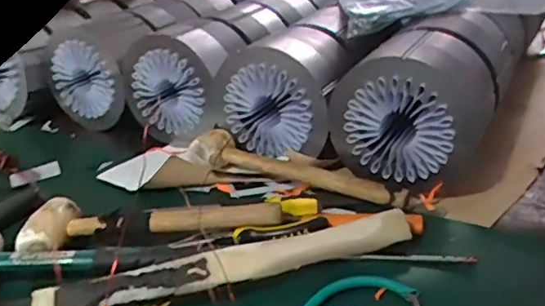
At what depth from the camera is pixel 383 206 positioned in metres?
0.587

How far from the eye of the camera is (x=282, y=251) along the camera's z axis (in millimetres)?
493

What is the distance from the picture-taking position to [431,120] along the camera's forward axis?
571 millimetres

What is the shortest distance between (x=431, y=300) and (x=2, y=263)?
15.35 inches

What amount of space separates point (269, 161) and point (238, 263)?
20.1 centimetres

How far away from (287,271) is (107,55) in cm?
45.3

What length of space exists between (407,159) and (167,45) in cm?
33.5

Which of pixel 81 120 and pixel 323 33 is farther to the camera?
pixel 81 120

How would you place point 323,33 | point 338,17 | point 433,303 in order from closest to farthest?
1. point 433,303
2. point 323,33
3. point 338,17

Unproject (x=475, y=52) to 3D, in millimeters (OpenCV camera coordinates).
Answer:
(223, -111, 617)

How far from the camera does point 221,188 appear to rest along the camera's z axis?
675 mm

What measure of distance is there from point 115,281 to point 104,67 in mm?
414

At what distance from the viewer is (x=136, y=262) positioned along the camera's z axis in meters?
0.521

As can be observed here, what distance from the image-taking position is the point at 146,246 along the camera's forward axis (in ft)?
1.742

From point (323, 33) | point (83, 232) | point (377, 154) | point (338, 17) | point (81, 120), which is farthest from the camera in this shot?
point (81, 120)

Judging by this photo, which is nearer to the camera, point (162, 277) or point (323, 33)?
point (162, 277)

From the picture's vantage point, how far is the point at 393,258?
0.516 m

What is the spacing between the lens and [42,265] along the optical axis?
0.526 meters

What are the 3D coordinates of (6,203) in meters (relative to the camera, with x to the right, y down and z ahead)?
(-0.310, 0.059, 0.655)

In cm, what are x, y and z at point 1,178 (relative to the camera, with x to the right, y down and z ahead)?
(-34.0, 3.2, 70.3)

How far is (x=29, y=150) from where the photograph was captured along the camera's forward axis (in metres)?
0.865

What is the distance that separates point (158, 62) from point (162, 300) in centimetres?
35.9

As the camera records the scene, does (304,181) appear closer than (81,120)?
Yes
